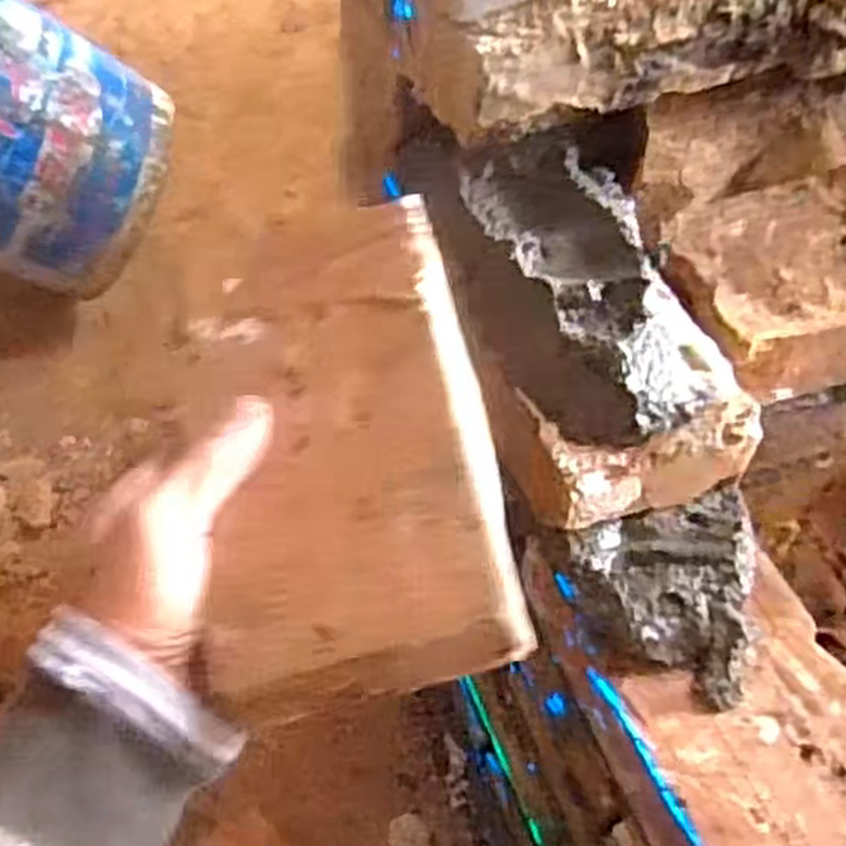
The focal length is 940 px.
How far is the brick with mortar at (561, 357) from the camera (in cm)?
49.7
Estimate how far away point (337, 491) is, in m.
0.334
